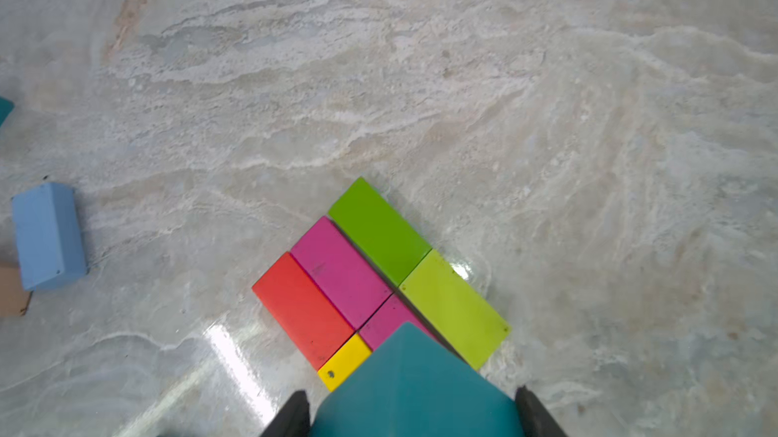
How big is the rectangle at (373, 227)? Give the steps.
Actual size ≈ 5.9 cm
Edge pixels: (342, 196), (414, 267)
Size in pixels = √((414 − 342)² + (267 − 196)²) = 101 px
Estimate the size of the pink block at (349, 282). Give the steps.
Actual size ≈ 5.9 cm
Edge pixels: (306, 233), (374, 311)
Size in pixels = √((374 − 306)² + (311 − 233)²) = 103 px
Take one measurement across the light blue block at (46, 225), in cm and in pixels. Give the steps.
Actual size ≈ 6.3 cm
Edge pixels: (41, 185), (56, 287)
Size in pixels = √((56 − 41)² + (287 − 185)²) = 103 px
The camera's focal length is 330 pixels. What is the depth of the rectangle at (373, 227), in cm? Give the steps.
Distance from the camera = focal length × actual size / size in pixels = 330 × 5.9 / 101 = 19.3 cm
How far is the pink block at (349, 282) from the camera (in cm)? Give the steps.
Distance from the camera = focal length × actual size / size in pixels = 330 × 5.9 / 103 = 18.9 cm
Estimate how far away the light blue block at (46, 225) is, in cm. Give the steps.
Distance from the camera = focal length × actual size / size in pixels = 330 × 6.3 / 103 = 20.2 cm
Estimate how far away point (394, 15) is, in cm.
23.9
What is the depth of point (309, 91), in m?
0.23
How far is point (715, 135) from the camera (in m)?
0.21
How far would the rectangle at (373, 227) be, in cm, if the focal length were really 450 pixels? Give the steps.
Distance from the camera = focal length × actual size / size in pixels = 450 × 5.9 / 101 = 26.3 cm
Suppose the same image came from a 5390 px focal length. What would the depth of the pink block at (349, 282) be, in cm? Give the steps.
Distance from the camera = focal length × actual size / size in pixels = 5390 × 5.9 / 103 = 308.7 cm
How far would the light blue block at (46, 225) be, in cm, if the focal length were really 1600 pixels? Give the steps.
Distance from the camera = focal length × actual size / size in pixels = 1600 × 6.3 / 103 = 97.9 cm
